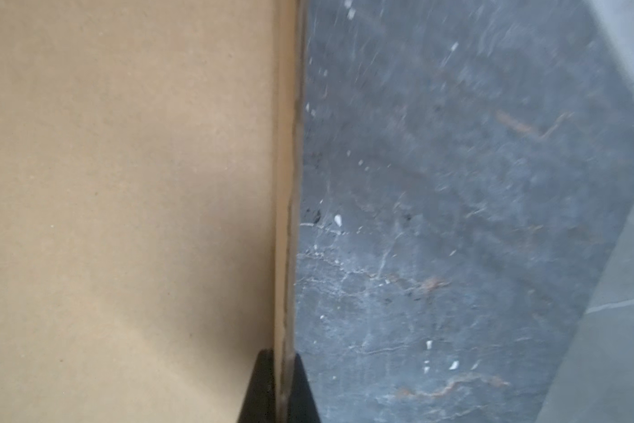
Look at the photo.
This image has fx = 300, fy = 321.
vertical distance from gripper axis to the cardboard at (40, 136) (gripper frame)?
That's 5.5 centimetres up, gripper frame.

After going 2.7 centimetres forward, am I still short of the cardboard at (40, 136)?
yep

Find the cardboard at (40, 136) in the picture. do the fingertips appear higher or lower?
The fingertips are lower in the picture.

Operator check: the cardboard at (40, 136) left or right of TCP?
It's left for the cardboard at (40, 136).

